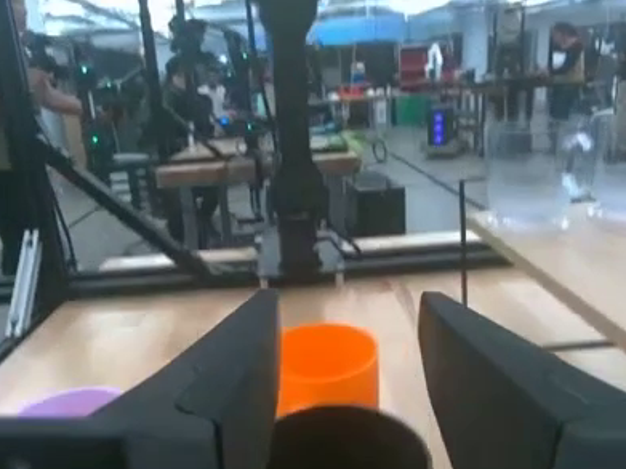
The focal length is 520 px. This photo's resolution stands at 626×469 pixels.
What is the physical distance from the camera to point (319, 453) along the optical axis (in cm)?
23.9

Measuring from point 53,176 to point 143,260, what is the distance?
192mm

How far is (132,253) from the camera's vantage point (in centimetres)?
83.8

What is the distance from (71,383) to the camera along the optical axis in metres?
0.530

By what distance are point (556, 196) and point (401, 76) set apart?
3826 millimetres

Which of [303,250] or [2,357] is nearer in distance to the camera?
[2,357]

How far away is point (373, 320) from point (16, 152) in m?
0.517

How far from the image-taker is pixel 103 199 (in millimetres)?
734

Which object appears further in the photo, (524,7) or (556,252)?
(524,7)

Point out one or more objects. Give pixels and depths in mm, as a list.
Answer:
- black cup (338, 466): 241 mm

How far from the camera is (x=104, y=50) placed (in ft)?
10.464

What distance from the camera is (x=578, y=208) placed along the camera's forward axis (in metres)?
0.462

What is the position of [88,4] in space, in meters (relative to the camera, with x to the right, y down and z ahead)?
(-1.463, -1.502, 3.340)

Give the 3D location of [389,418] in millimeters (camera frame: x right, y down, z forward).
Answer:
(34, 82, 230)

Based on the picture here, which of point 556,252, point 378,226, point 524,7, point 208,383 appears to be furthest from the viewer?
point 524,7

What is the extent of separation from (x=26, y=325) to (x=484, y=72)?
3998 mm

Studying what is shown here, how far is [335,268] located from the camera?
74.1 cm

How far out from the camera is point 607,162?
426mm
